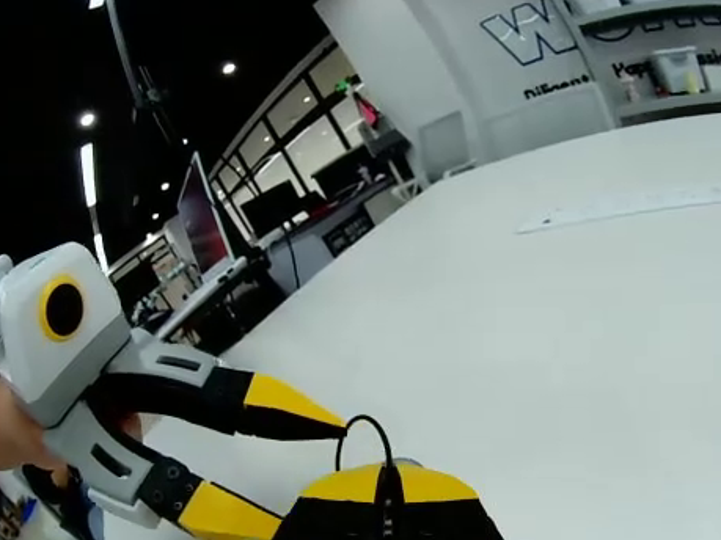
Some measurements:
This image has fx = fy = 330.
Of pixel (462, 54) and pixel (632, 379), the one in front from the camera's view is pixel (632, 379).
Of the pair pixel (291, 342) and pixel (492, 330), the one farther out is pixel (291, 342).
From the lens, pixel (362, 258) is about 642 millimetres away.
The vector from pixel (462, 54) to pixel (492, 330) has a length of 2454 millimetres.
By my estimate, pixel (608, 363) is 141 millimetres from the camera.
The direct distance between pixel (266, 138) and pixel (632, 379) works out to 4834 millimetres.
From the lens, pixel (266, 138) is about 4311 millimetres away.
From pixel (608, 363) to pixel (291, 342) it is 367 millimetres.
